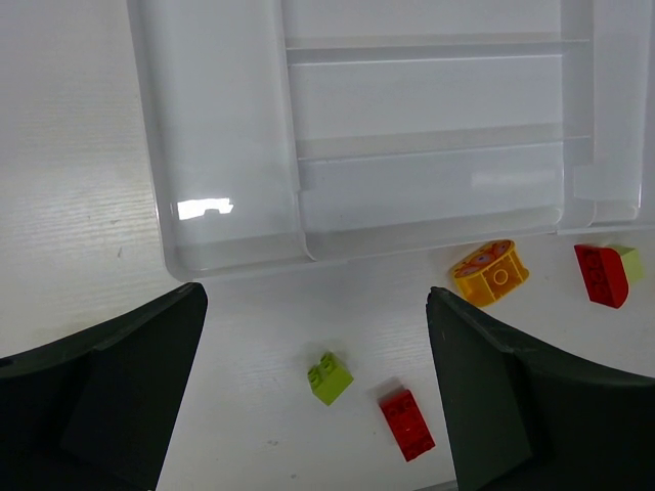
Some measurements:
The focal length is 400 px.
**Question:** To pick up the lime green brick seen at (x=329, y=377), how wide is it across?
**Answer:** about 3.4 centimetres

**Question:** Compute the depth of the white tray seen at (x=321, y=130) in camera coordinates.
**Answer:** about 33.4 centimetres

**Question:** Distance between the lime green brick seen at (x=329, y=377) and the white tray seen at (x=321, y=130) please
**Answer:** about 20.6 centimetres

